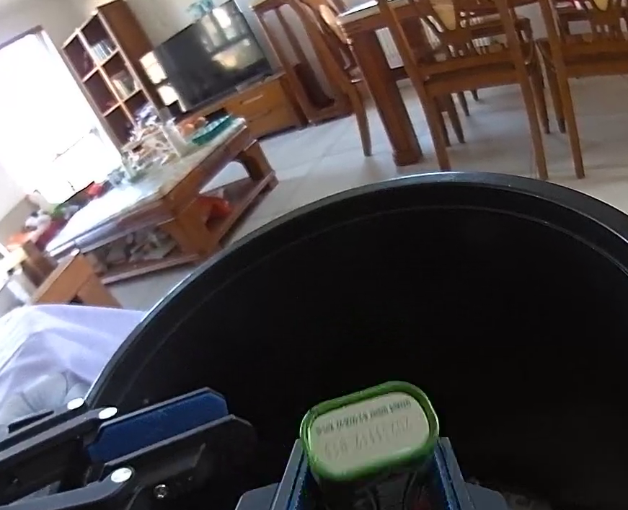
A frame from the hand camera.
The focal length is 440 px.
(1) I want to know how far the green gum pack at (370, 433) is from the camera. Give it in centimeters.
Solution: 10.4 cm
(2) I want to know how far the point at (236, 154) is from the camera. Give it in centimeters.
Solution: 237.6 cm
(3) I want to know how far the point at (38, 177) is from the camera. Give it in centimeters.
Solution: 372.5 cm
